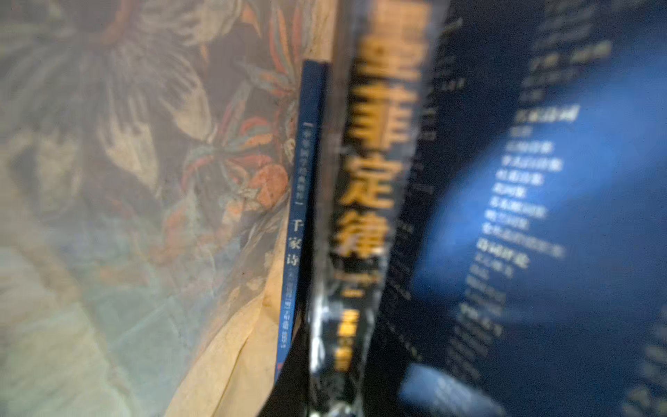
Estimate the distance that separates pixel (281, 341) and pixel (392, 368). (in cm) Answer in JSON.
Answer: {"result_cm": 5}
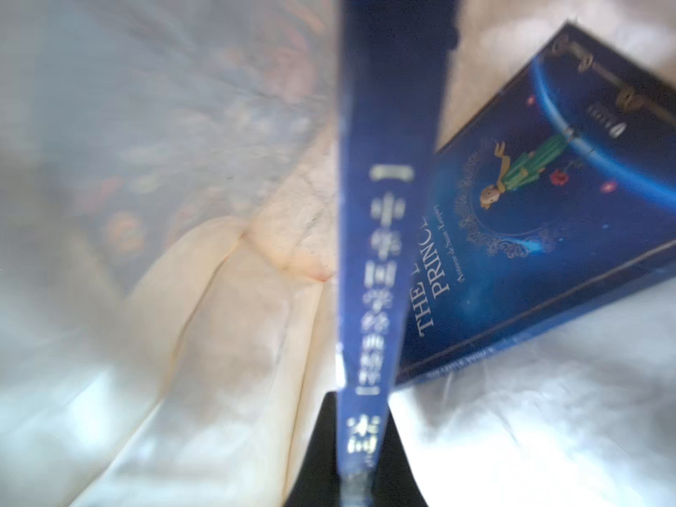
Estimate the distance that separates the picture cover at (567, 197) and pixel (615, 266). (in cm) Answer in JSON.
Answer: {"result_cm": 4}
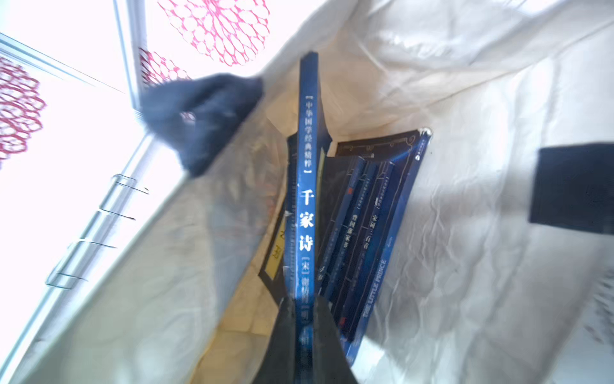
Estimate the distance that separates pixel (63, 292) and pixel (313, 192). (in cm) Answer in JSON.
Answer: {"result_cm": 64}
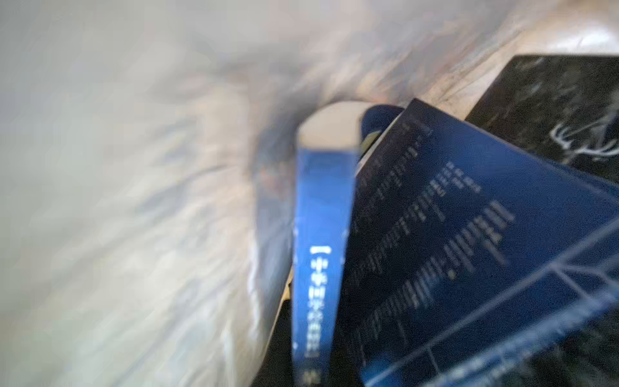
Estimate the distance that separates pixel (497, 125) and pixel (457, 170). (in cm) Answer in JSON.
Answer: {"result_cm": 9}
